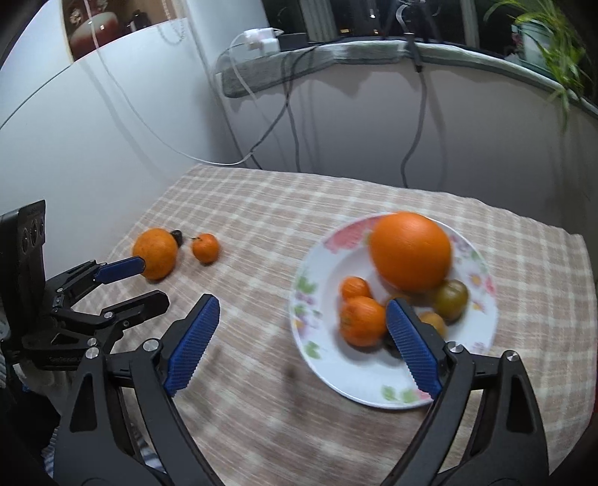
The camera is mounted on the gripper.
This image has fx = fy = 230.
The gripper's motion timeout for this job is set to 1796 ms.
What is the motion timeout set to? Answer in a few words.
1796 ms
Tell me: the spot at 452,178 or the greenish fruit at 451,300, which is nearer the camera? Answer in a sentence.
The greenish fruit at 451,300 is closer to the camera.
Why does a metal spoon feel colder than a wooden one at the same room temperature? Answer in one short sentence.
Metal conducts heat away from your hand faster than wood does.
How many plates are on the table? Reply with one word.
One
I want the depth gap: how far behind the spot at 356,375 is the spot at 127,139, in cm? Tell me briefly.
by 20.7 cm
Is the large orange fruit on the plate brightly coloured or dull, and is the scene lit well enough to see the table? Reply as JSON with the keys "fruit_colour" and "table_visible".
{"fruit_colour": "bright", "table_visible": true}
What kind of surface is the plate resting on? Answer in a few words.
A table with a checked cloth
